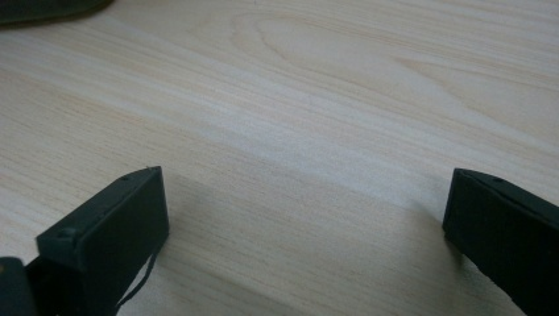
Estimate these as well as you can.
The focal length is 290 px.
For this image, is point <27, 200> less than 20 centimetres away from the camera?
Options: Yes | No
Yes
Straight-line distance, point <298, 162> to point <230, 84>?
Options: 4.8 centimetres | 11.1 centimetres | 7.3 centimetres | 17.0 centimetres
4.8 centimetres
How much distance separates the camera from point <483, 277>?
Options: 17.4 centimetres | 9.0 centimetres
9.0 centimetres
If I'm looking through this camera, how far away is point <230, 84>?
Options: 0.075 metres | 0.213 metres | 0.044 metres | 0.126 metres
0.126 metres
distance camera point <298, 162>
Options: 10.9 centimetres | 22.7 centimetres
10.9 centimetres
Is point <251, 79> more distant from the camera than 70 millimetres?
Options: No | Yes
Yes
